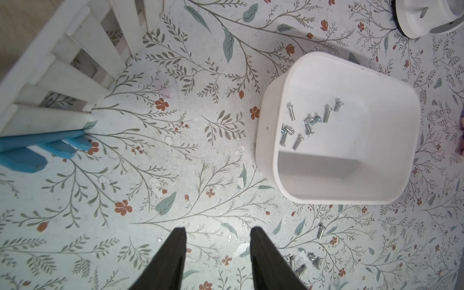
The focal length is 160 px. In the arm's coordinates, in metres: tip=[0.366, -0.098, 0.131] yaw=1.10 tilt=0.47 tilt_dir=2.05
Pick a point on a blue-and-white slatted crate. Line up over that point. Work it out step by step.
Blue-and-white slatted crate: at (63, 75)
Going straight down, the gripper lands at: (194, 175)
Error right in the picture ~ -0.090 m
Error up in the picture ~ 0.090 m
Picture right, in the arm's axes = (cos(yaw), sin(yaw)) = (cos(1.10), sin(1.10)) = (0.454, 0.891)
Picture up, in the arm's axes = (-sin(yaw), cos(yaw)) = (-0.891, 0.454)
Move = error right * picture right + error up * picture up = -0.090 * (0.454, 0.891) + 0.090 * (-0.891, 0.454) = (-0.121, -0.039) m
Goal = tip + move = (0.366, -0.098) + (-0.121, -0.039) = (0.245, -0.137) m
Length of the move = sqrt((-0.121)**2 + (-0.039)**2) = 0.127 m
Already lined up (within 0.02 m)? 0.127 >= 0.02, so no
